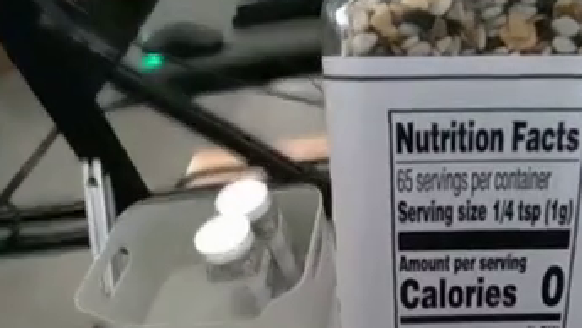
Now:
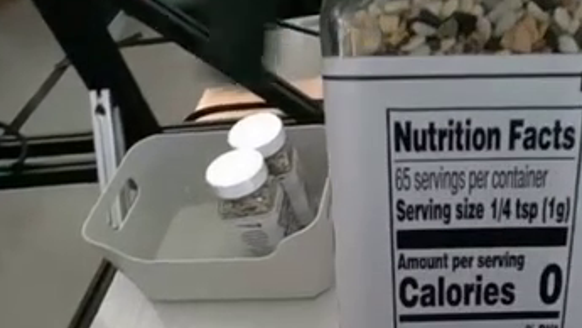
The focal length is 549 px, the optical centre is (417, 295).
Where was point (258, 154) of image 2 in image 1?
[245, 219]
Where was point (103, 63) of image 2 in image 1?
[92, 132]
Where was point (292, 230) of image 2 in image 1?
[280, 292]
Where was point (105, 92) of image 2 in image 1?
[96, 161]
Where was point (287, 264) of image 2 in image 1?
[275, 324]
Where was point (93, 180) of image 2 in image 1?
[85, 248]
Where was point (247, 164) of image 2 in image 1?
[234, 230]
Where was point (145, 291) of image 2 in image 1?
out of view
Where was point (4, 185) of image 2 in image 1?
out of view
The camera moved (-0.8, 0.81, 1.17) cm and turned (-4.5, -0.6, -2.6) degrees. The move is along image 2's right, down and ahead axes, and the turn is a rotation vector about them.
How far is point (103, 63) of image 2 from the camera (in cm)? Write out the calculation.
Same point in image 1: (92, 132)
Lens distortion: small
With the camera's turn undone = (92, 132) rotated by (4.5, 0.6, 2.6) degrees = (100, 70)
Shift in y = 70 - 63 = 7 px, too small to triangulate
Depth: about 51.2 cm
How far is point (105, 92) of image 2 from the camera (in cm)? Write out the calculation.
Same point in image 1: (96, 161)
Lens distortion: small
With the camera's turn undone = (96, 161) rotated by (4.5, 0.6, 2.6) degrees = (104, 101)
Shift in y = 101 - 92 = 9 px, too small to triangulate
Depth: about 52.6 cm
